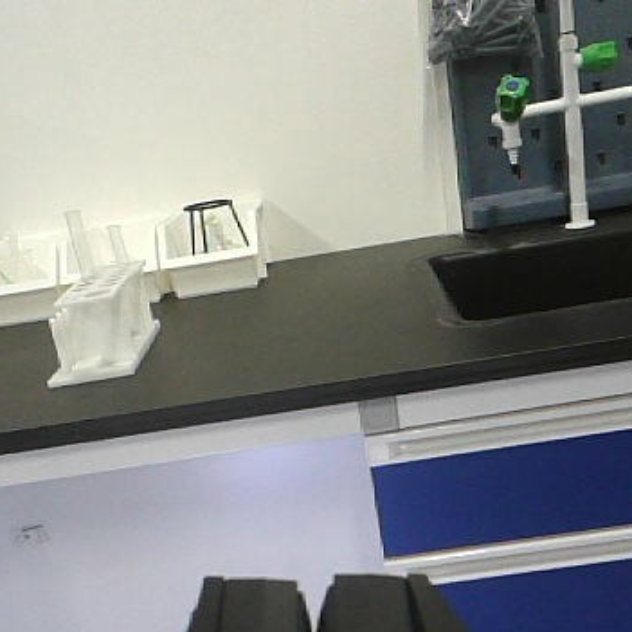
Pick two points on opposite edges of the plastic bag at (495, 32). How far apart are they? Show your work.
True span: about 16.2 cm
Endpoints: (431, 32), (537, 32)
Apparent span = 537 - 431 = 106 px
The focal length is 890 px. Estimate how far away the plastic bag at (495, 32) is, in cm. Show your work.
Distance = focal length * true span / apparent span = 890 * 16.2 / 106 = 136.0 cm
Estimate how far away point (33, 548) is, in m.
1.362
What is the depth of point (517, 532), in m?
0.942
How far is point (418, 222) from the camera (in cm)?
156.8
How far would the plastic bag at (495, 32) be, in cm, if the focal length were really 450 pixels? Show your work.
Distance = focal length * true span / apparent span = 450 * 16.2 / 106 = 68.8 cm
